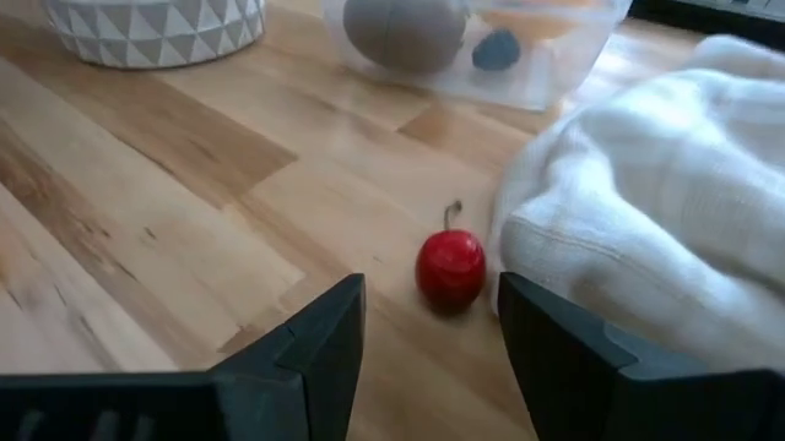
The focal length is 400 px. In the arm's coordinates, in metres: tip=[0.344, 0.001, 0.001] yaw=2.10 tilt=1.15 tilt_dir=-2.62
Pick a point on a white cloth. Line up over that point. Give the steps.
White cloth: at (649, 233)
Going straight down, the gripper lands at: (436, 301)
Gap right in the image ~ 0.049 m
Gap up in the image ~ 0.001 m
Image right, in the arm's axes = (cos(yaw), sin(yaw)) = (cos(2.10), sin(2.10)) = (-0.505, 0.863)
Image up, in the arm's axes = (-sin(yaw), cos(yaw)) = (-0.863, -0.505)
Move = gap right * image right + gap up * image up = 0.049 * (-0.505, 0.863) + 0.001 * (-0.863, -0.505) = (-0.026, 0.042) m
Target = tip + move = (0.344, 0.001) + (-0.026, 0.042) = (0.318, 0.043) m
Distance to move = sqrt((-0.026)**2 + 0.042**2) = 0.049 m
Lined up before moving (within 0.02 m)? 0.049 >= 0.02, so no
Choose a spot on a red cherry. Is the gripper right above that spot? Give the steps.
Red cherry: at (450, 270)
Going straight down, the gripper lands at: (436, 301)
Gap right in the image ~ 0.004 m
Gap up in the image ~ 0.006 m
Image right, in the arm's axes = (cos(yaw), sin(yaw)) = (cos(2.10), sin(2.10)) = (-0.505, 0.863)
Image up, in the arm's axes = (-sin(yaw), cos(yaw)) = (-0.863, -0.505)
Move = gap right * image right + gap up * image up = 0.004 * (-0.505, 0.863) + 0.006 * (-0.863, -0.505) = (-0.007, 0.000) m
Target = tip + move = (0.344, 0.001) + (-0.007, 0.000) = (0.337, 0.001) m
Distance to move = sqrt((-0.007)**2 + 0.000**2) = 0.007 m
Lined up (within 0.02 m)? 0.007 < 0.02, so yes
